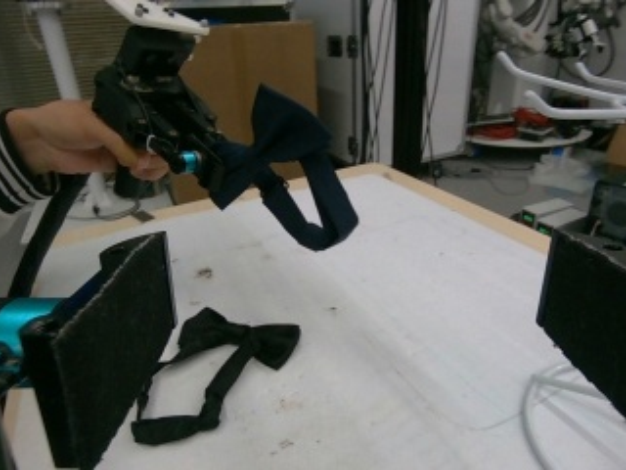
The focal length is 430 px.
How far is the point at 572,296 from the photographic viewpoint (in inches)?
3.48

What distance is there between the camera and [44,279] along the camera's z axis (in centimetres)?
47.9

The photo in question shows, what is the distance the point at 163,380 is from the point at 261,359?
77 millimetres

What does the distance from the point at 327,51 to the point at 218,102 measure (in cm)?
80.0

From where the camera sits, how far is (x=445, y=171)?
2698mm

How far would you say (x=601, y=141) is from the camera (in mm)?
2770

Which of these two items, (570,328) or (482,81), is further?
(482,81)

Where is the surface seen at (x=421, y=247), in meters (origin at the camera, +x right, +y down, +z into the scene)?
(0.126, 0.015, 0.493)

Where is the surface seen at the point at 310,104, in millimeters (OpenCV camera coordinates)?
(-14, -641, 2095)

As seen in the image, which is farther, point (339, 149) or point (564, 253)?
point (339, 149)

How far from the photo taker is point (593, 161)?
2.642m

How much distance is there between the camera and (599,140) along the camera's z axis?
9.172ft

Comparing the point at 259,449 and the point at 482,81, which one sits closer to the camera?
the point at 259,449

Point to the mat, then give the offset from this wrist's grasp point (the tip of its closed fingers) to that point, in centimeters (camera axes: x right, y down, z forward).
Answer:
[233,351], offset (-7.4, 9.1, 24.2)

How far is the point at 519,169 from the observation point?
2.647m

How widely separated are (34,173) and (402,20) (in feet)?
4.233

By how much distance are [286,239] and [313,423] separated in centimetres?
27.5

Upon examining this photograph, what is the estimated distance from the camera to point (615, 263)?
77mm
